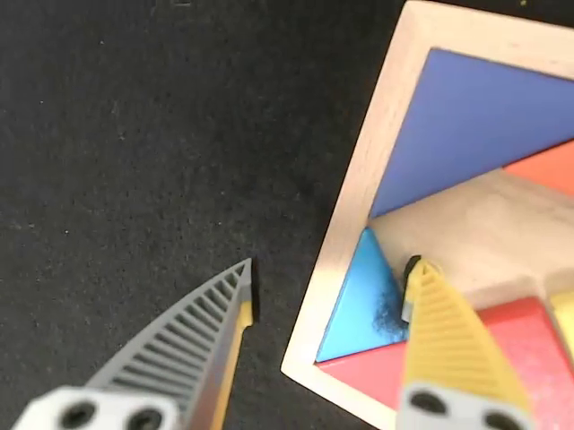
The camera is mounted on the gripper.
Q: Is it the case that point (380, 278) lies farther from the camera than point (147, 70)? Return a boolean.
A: false
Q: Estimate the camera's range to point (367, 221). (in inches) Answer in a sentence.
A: From the lens, point (367, 221) is about 5 inches away.
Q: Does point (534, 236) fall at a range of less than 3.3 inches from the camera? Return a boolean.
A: false
